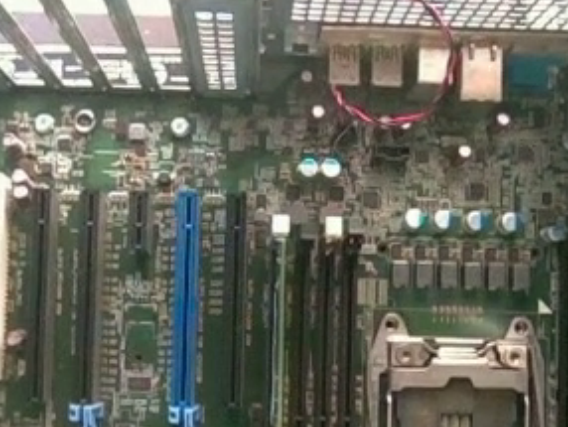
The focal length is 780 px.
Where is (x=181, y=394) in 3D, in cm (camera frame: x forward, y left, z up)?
(32.4, 4.3, -7.6)

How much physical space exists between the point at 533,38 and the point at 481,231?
82 mm

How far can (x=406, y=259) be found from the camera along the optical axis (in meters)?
0.34

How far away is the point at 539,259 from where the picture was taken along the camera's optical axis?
1.137 ft

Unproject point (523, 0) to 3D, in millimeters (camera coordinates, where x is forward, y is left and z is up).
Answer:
(293, -87, 76)

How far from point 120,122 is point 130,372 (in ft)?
0.36

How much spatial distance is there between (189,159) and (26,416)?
13.1 centimetres

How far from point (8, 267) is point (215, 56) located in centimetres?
12.9

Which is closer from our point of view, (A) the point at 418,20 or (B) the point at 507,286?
(A) the point at 418,20

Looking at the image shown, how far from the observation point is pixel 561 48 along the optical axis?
0.34 metres

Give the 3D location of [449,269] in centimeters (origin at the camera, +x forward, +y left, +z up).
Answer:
(33.7, -7.1, -2.4)

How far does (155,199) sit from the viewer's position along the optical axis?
0.34 metres

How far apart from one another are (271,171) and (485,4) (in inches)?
4.35

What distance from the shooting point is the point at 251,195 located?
345mm

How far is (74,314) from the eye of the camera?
1.091 feet

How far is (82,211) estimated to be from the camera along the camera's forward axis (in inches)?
13.28

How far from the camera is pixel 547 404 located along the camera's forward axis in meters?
0.34

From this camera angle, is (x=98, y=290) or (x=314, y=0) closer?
(x=314, y=0)

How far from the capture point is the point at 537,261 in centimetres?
34.6

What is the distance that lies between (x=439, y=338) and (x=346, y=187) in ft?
0.25
